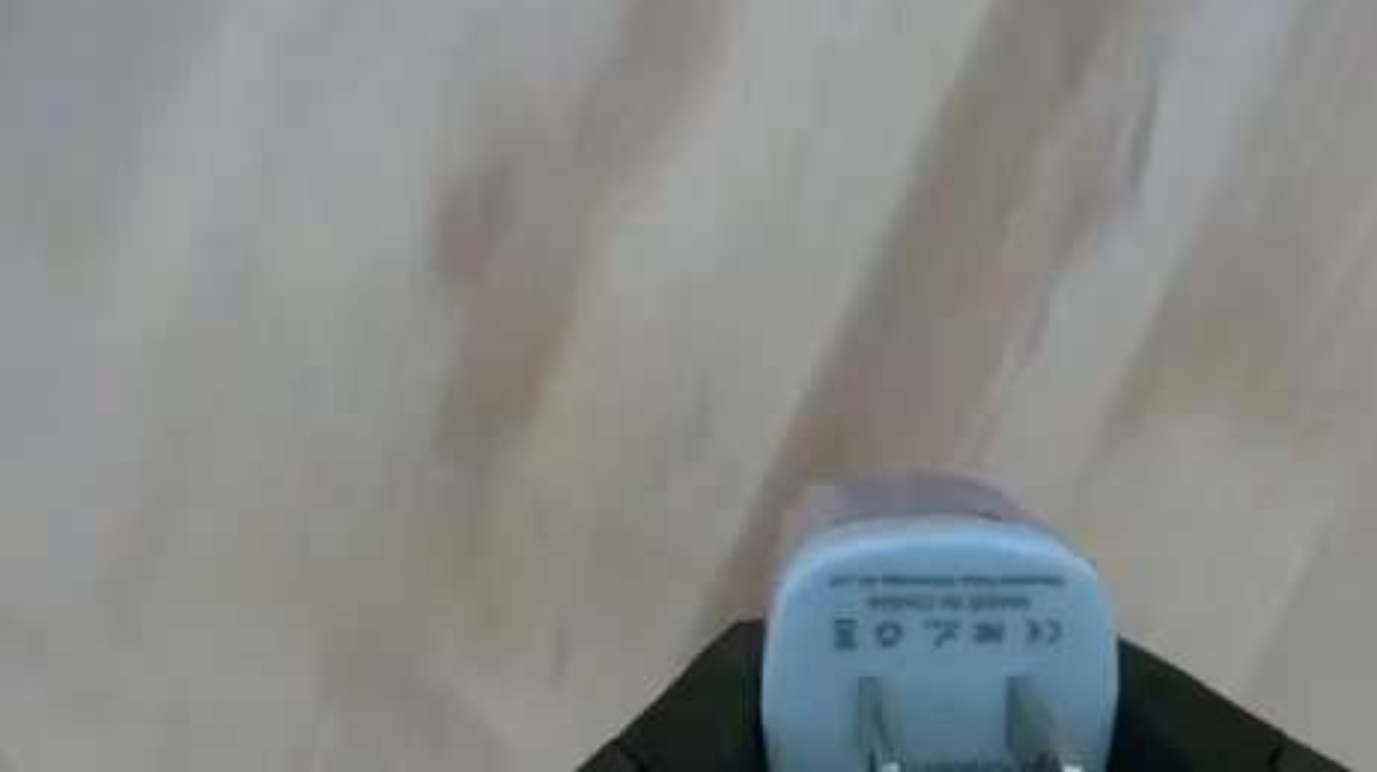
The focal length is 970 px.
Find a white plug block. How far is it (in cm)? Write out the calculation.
Pixel: (940, 633)
Opposite edges: (764, 672), (1116, 672)
Apparent span = 1116 - 764 = 352 px
Real span ~ 2.9 cm
Depth = focal length * real span / apparent span = 970 * 2.9 / 352 = 8.0 cm
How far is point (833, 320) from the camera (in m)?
0.14
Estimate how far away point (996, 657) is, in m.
0.08
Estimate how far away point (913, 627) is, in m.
0.08
